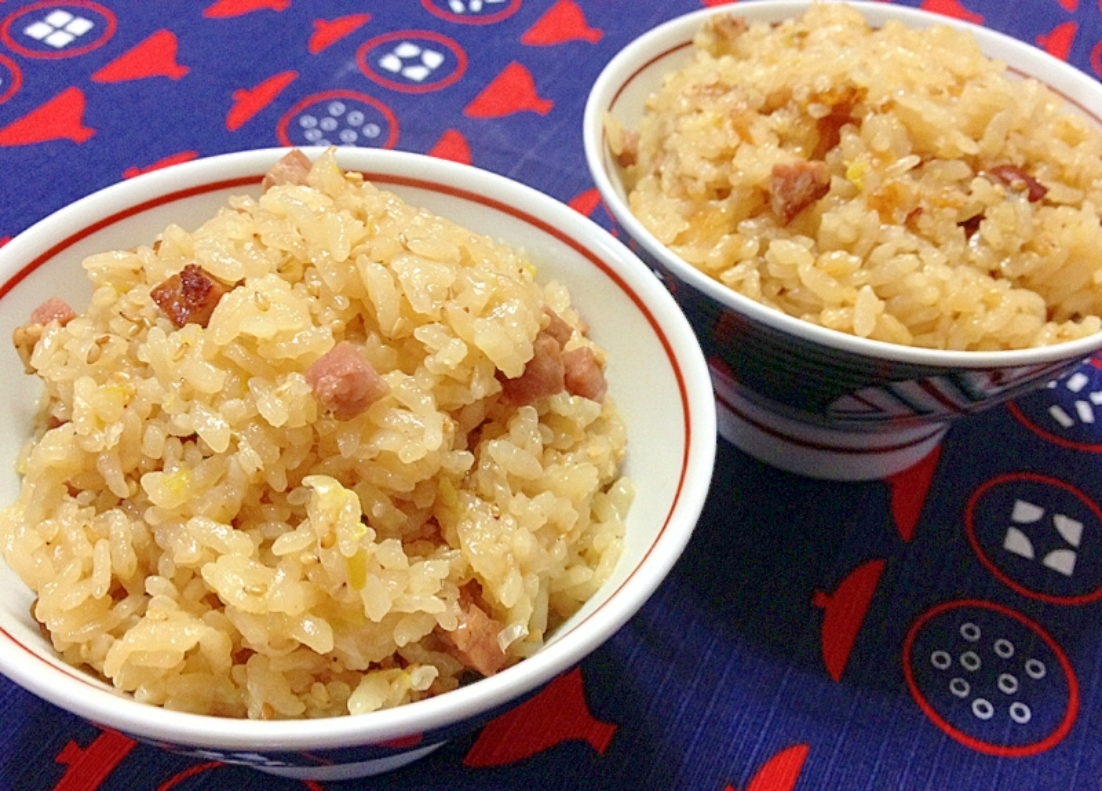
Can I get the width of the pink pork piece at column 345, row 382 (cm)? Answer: 1.1 cm.
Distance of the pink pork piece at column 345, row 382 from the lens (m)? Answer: 0.231 m.
